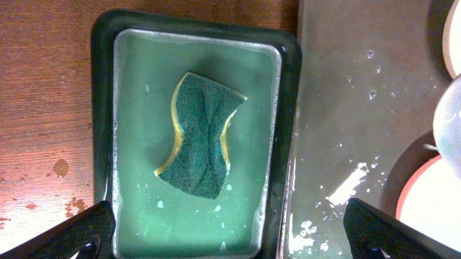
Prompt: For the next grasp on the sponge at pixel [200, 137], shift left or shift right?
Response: left

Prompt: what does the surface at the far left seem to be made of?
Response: it looks like brown wood with a visible grain.

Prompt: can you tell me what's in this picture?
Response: a dark green and yellow sponge lies in a green tray with a black rim, with a shiny grey surface and some white rounded items to the right and dark gripper tips at the bottom edges.

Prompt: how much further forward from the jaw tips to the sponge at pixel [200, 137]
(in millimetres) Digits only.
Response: 139

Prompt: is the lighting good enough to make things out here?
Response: yes, bright with some glare

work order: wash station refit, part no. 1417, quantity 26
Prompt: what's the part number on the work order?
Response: 1417

